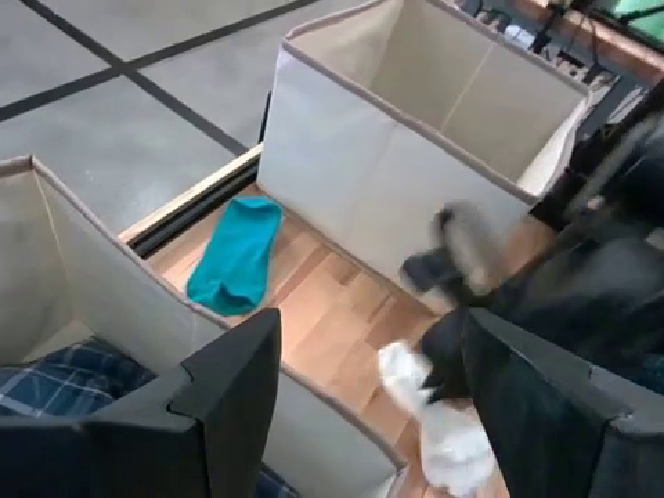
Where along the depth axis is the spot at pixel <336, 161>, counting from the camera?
479 millimetres

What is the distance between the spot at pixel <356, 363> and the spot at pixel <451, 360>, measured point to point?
206 millimetres

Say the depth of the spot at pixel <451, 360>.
279 millimetres

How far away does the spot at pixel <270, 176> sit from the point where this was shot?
555 millimetres

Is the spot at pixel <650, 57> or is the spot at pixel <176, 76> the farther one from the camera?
The spot at pixel <176, 76>

